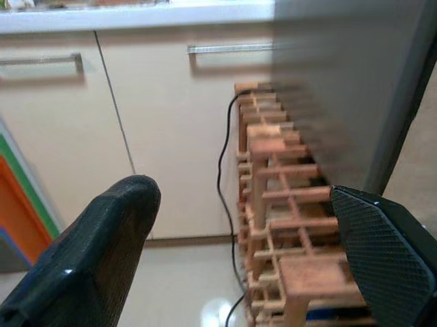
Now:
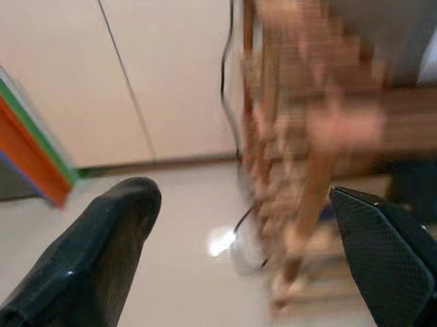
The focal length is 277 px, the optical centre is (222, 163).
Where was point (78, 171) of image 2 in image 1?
hidden
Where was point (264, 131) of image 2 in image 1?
[253, 231]
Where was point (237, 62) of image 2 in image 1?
[234, 159]
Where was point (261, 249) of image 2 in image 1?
out of view
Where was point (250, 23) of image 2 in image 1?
[244, 131]
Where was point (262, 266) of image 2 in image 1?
out of view
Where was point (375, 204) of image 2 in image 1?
on the gripper
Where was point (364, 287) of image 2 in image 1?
on the gripper
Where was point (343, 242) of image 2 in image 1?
on the gripper
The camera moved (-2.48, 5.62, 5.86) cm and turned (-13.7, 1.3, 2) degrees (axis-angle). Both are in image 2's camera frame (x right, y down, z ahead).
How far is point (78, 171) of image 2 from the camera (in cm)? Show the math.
Same point in image 1: hidden, so can't triangulate
Estimated depth ~ 97.7 cm
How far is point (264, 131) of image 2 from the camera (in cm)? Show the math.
Same point in image 1: (253, 231)
Lens distortion: small
Without the rotation = (253, 231) rotated by (13.7, -1.3, -2) degrees = (247, 162)
Shift in y = 162 - 131 = 31 px
Pixels from centre = 162 - 163 = -1 px
Depth = (focal length * move down - pixels from centre * move ahead) / shift = (277 * 5.62 - (-1) * 5.86) / 31 = (1556.74 - (-5.86)) / 31 = 1562.6 / 31 = 50.4 cm
